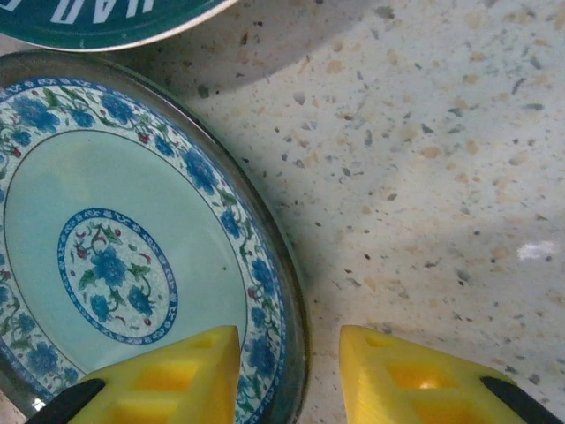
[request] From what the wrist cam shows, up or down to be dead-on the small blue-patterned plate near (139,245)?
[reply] up
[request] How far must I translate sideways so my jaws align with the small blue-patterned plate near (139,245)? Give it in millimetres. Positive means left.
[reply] 50
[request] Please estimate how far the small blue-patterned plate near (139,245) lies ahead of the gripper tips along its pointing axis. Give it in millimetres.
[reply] 31
